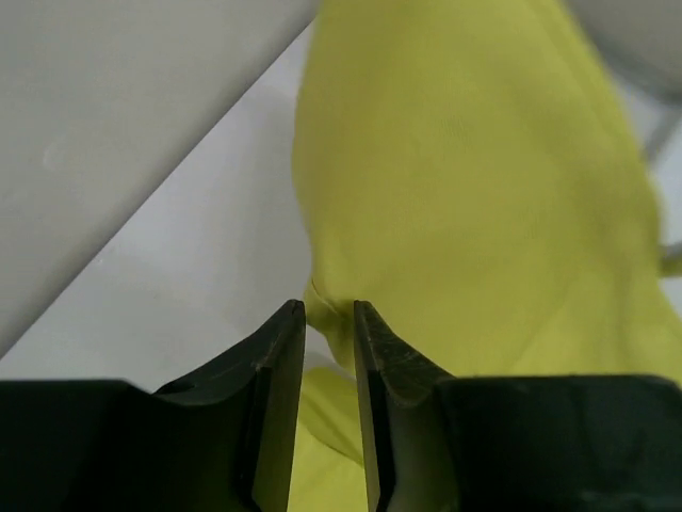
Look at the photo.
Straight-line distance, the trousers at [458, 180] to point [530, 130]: 7.5 centimeters.
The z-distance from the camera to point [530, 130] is 29.6 centimeters.
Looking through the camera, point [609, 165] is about 32.1 centimeters away.
